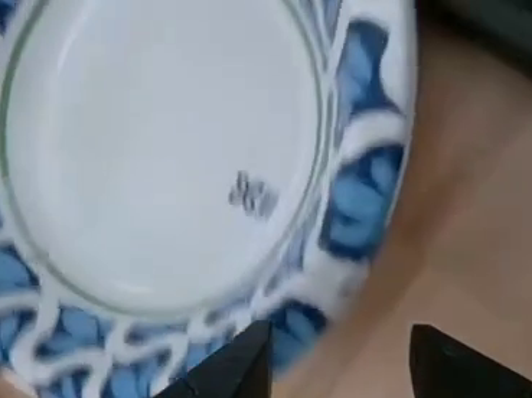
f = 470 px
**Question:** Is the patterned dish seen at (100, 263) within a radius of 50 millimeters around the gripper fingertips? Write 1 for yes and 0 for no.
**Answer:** 0

